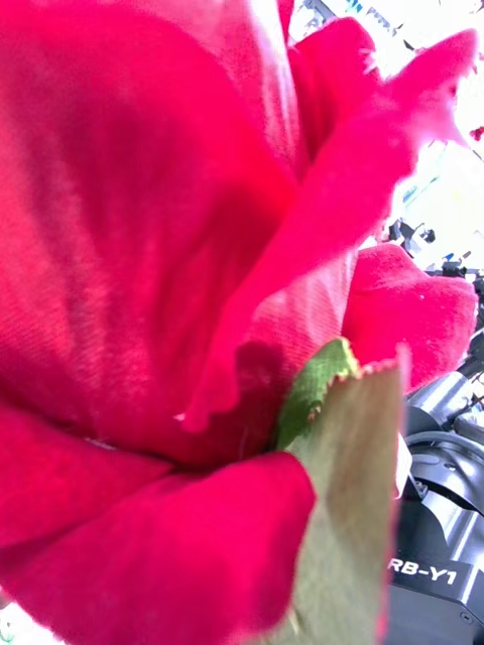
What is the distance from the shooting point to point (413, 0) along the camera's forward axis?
158.91 inches

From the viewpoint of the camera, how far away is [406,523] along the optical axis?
19.2 cm

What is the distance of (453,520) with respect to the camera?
185mm

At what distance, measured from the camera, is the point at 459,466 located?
0.220 meters

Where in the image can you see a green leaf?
(347, 504)

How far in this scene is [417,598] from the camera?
160mm

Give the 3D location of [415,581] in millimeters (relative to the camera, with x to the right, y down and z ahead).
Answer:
(74, 108, 164)

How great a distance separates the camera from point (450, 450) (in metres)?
0.233

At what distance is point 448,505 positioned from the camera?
19.5cm

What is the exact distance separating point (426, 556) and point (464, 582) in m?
0.018

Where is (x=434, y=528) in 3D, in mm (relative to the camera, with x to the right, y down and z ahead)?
(90, 96, 181)

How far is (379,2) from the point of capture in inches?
167.95
